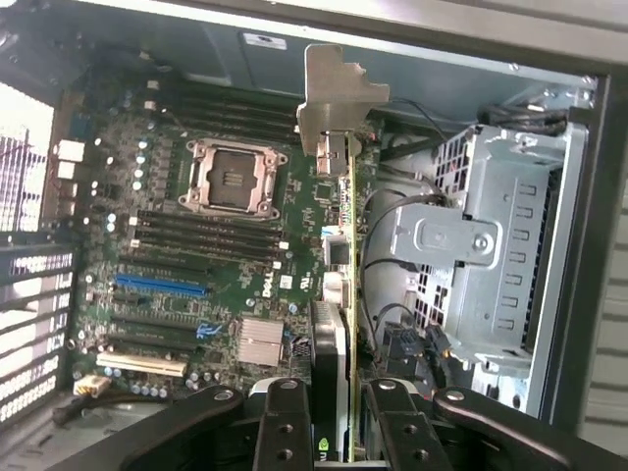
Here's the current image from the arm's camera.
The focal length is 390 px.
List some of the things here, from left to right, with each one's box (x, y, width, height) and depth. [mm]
- black cable: [52, 391, 121, 35]; 330 mm
- green computer motherboard: [66, 68, 274, 329]; 393 mm
- black cable: [358, 194, 88, 163]; 334 mm
- black cable: [375, 302, 39, 32]; 388 mm
- black cable: [379, 164, 63, 29]; 411 mm
- black cable: [380, 135, 62, 26]; 407 mm
- black cable: [414, 355, 24, 37]; 320 mm
- black cable: [425, 348, 30, 41]; 316 mm
- black cable: [478, 105, 90, 30]; 297 mm

